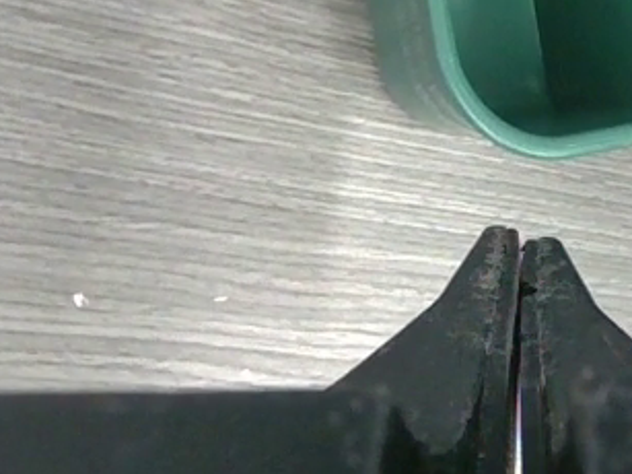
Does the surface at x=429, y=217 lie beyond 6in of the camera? Yes.
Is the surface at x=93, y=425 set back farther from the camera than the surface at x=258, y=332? No.
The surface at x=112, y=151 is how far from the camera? Estimated at 10.2in.
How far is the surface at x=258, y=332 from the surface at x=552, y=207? Around 3.9in.
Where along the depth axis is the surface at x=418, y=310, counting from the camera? 11.0in.
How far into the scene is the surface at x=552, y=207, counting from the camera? About 11.2in.
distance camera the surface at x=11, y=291 Its depth is about 10.2in.
